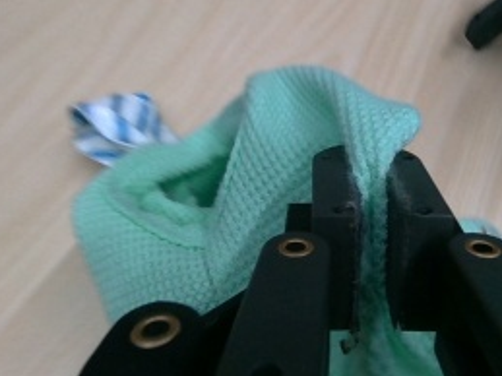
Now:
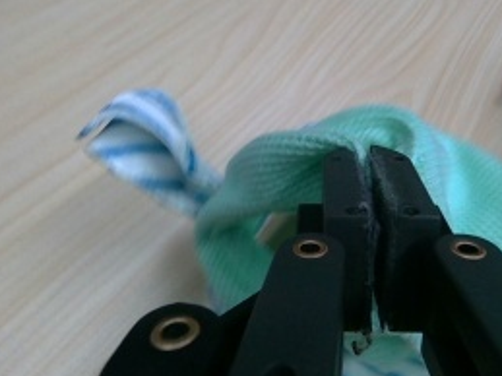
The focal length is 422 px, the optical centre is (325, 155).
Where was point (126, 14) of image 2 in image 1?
out of view
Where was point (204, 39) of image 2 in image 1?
[89, 22]
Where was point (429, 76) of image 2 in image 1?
[362, 32]
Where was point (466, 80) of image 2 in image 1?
[407, 32]
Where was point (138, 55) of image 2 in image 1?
[7, 52]
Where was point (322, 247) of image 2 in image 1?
on the gripper
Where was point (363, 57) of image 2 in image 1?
[282, 19]
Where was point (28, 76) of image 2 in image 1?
out of view
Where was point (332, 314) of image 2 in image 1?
on the gripper
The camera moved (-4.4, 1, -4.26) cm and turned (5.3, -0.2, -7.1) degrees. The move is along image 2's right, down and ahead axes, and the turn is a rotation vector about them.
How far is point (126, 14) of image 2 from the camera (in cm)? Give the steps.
Same point in image 1: out of view, so can't triangulate
Estimated depth ≈ 30.4 cm
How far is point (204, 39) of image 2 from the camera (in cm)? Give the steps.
Same point in image 1: (89, 22)
Lens distortion: small
With the camera's turn undone = (89, 22) rotated by (-5.3, 0.2, 7.1) degrees = (113, 37)
Parallax in x = 113 - 204 = -91 px
Pixels from centre = 113 - 325 = -212 px
Depth = (focal length · move right - pixels from centre · move ahead) / parallax = (422 · (-4.4) - (-212) · (-4.26)) / (-91) = (-1856.8 - 903.12) / (-91) = -2759.92 / (-91) = 30.3 cm
